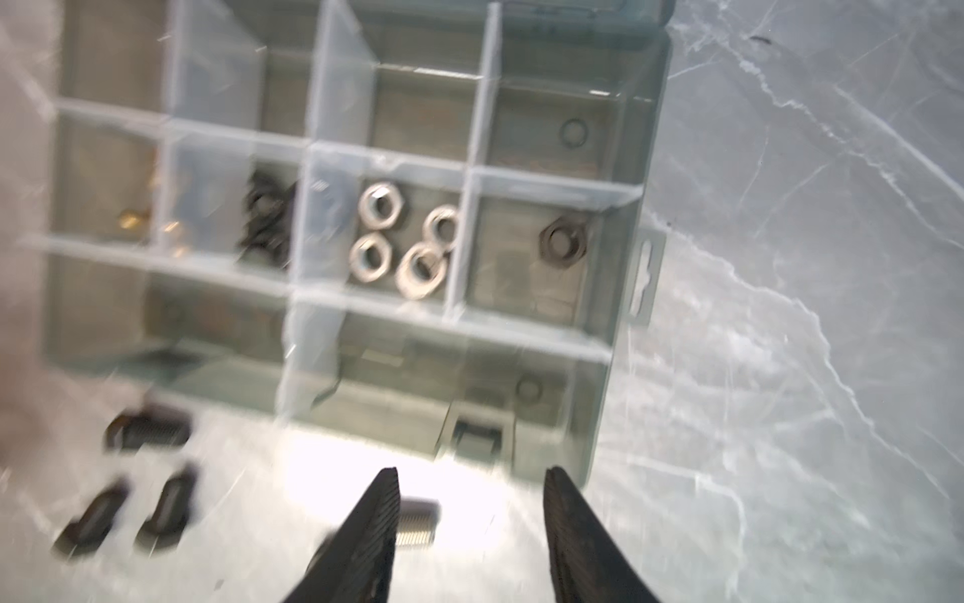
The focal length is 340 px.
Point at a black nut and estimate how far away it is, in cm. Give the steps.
Position in the image: (564, 237)
Endpoints: (563, 217), (563, 268)
Apparent size = 268 - 217 = 51 px
Physical size ~ 2.7 cm
Depth = focal length * physical size / apparent size = 340 * 2.7 / 51 = 18.0 cm
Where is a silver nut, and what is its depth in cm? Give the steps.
Position in the image: (379, 202)
Endpoints: (358, 210), (404, 201)
Apparent size = sqrt((404 - 358)**2 + (210 - 201)**2) = 47 px
Physical size ~ 2.7 cm
Depth = focal length * physical size / apparent size = 340 * 2.7 / 47 = 19.5 cm
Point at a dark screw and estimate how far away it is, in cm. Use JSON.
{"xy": [82, 536], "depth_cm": 22.9}
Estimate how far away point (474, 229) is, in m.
0.20
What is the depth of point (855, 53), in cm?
17.5
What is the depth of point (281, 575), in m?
0.23
